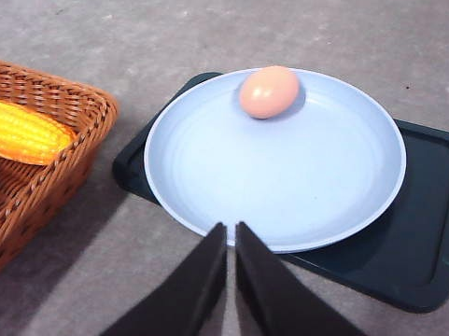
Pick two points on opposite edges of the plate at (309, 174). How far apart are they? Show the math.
Physical span ≈ 19.2 cm
Opposite edges: (145, 161), (405, 161)
Apparent span = 405 − 145 = 260 px
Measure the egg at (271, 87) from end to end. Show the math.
Physical span ≈ 5.4 cm
Opposite edges: (247, 112), (290, 70)
Apparent span = √((290 − 247)² + (112 − 70)²) = 60 px
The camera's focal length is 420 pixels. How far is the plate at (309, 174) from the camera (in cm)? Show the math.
Depth = focal length × physical span / apparent span = 420 × 19.2 / 260 = 31.0 cm
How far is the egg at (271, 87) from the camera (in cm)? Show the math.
Depth = focal length × physical span / apparent span = 420 × 5.4 / 60 = 37.8 cm
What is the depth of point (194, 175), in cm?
33.7
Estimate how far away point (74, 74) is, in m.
0.471
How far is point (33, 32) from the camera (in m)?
0.545
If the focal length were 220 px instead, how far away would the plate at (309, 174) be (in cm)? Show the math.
Depth = focal length × physical span / apparent span = 220 × 19.2 / 260 = 16.2 cm
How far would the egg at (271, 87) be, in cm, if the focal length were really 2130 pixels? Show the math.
Depth = focal length × physical span / apparent span = 2130 × 5.4 / 60 = 191.7 cm
